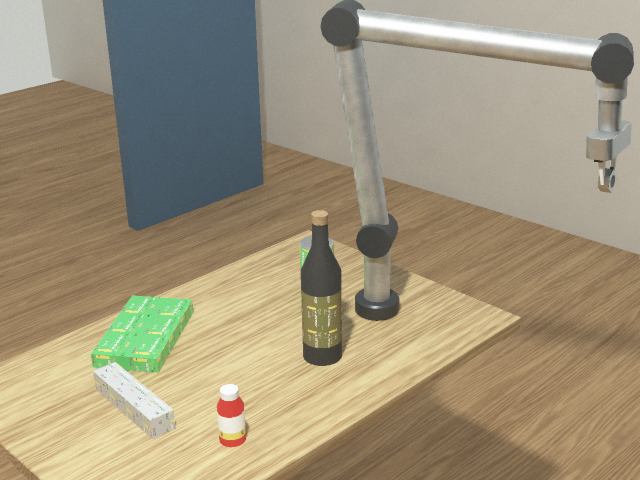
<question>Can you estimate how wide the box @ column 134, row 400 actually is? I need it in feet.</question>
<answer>0.2 feet</answer>
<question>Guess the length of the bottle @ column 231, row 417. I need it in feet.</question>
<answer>0.4 feet</answer>
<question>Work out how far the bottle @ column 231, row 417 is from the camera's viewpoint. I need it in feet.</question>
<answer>5.2 feet</answer>
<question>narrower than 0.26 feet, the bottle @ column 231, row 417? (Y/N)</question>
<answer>Y</answer>
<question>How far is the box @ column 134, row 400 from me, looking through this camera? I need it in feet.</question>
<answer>5.5 feet</answer>
